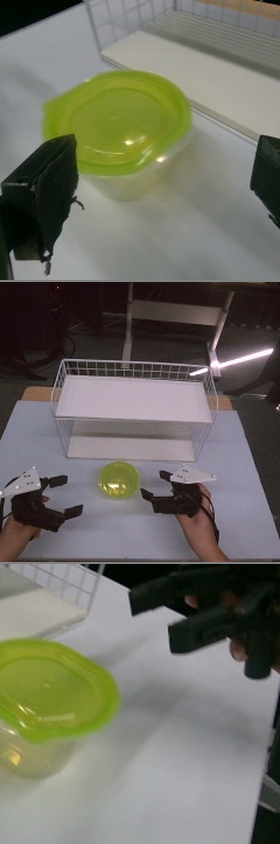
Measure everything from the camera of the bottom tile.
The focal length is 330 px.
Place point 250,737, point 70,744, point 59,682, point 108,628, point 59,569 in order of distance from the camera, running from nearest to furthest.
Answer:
1. point 59,682
2. point 70,744
3. point 250,737
4. point 108,628
5. point 59,569

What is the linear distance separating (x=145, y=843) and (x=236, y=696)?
0.262 meters

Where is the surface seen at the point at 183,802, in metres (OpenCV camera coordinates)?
(0.033, 0.077, 0.268)

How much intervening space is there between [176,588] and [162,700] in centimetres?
12.4

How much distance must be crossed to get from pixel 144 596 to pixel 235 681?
0.771 ft

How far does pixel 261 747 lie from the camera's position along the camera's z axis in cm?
37.1

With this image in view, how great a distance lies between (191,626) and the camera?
0.750ft

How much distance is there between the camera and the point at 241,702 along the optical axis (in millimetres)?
431

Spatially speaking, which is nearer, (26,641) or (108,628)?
(26,641)

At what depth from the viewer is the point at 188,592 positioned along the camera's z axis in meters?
0.291

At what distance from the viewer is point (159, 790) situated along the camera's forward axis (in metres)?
0.268

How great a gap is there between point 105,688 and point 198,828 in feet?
0.406

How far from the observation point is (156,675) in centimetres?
40.5

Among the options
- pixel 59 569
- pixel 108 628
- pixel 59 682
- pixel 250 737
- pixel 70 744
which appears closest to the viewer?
pixel 59 682

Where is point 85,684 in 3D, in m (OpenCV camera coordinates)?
(-0.040, -0.014, 0.235)

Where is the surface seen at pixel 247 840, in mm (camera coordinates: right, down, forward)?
(78, 102, 266)

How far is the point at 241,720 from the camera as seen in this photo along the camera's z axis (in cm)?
39.8

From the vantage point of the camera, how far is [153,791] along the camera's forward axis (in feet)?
0.864

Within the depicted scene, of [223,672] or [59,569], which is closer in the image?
[223,672]

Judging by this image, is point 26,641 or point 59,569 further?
point 59,569

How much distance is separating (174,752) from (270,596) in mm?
147

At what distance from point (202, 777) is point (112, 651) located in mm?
192

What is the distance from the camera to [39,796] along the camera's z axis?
21.8 cm
